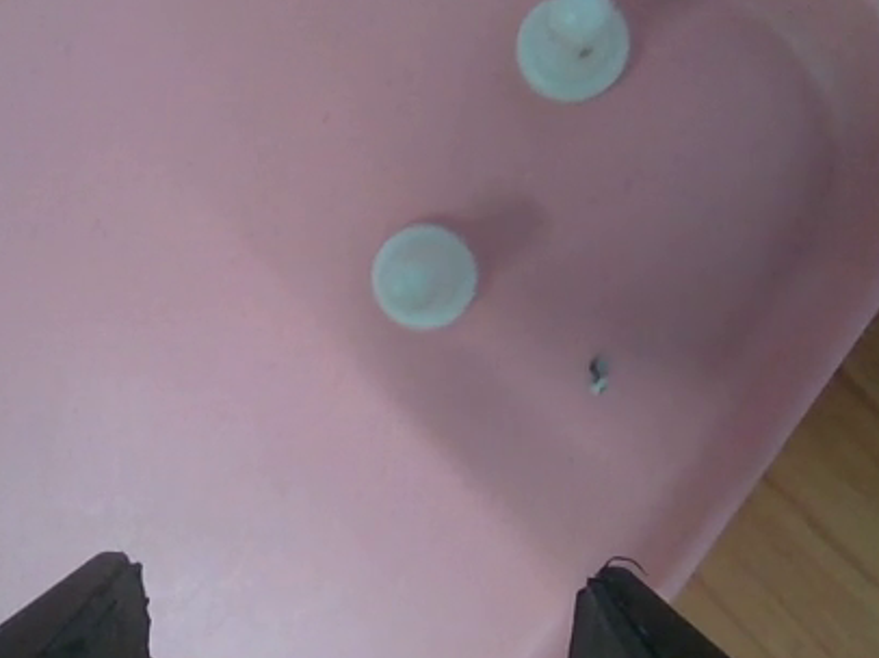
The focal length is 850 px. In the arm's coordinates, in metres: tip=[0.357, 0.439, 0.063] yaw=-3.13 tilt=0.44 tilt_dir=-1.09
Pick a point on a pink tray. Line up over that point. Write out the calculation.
Pink tray: at (66, 94)
Where the gripper would land: (423, 504)
Error right in the picture ≈ -0.062 m
Error up in the picture ≈ 0.067 m
Picture right, in the arm's axes = (cos(yaw), sin(yaw)) = (cos(-3.13), sin(-3.13)) = (-1.000, -0.012)
Picture up, in the arm's axes = (-sin(yaw), cos(yaw)) = (0.012, -1.000)
Move = error right × picture right + error up × picture up = -0.062 × (-1.000, -0.012) + 0.067 × (0.012, -1.000) = (0.063, -0.066) m
Goal = tip + move = (0.357, 0.439) + (0.063, -0.066) = (0.420, 0.373) m
Length of the move = √(0.063² + (-0.066)²) = 0.091 m
Lined up before the move (within 0.02 m)? 0.091 ≥ 0.02, so no
